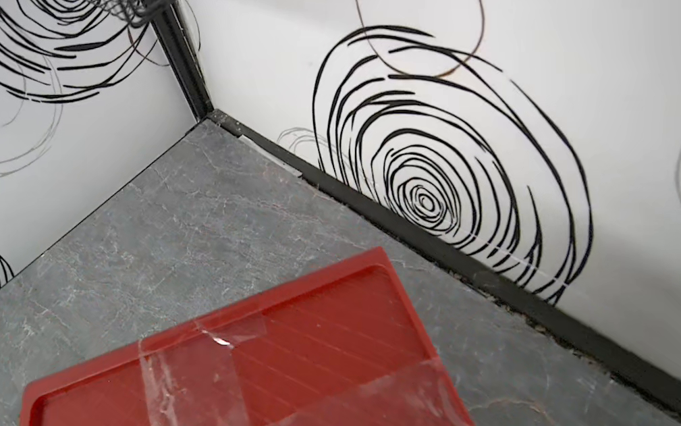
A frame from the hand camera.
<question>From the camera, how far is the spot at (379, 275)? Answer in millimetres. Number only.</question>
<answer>218</answer>
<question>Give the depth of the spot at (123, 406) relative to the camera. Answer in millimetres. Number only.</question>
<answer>192</answer>
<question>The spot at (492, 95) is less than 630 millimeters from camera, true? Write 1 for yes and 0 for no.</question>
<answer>1</answer>
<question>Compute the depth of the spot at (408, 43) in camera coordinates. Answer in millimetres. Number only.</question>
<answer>422</answer>
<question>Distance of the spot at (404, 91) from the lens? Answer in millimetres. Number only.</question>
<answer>458</answer>
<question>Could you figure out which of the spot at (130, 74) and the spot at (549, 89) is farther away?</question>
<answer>spot at (130, 74)</answer>
